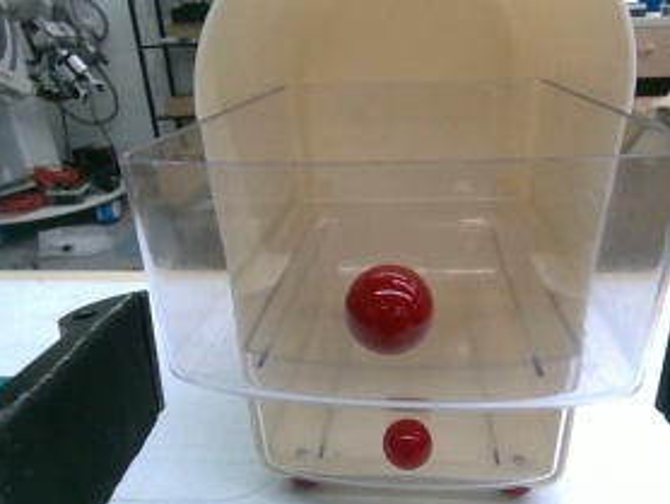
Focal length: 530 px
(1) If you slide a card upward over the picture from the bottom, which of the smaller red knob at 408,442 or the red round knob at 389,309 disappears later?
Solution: the red round knob
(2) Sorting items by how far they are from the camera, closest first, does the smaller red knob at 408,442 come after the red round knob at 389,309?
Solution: yes
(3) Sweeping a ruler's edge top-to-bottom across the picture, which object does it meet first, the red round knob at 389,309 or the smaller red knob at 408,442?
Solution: the red round knob
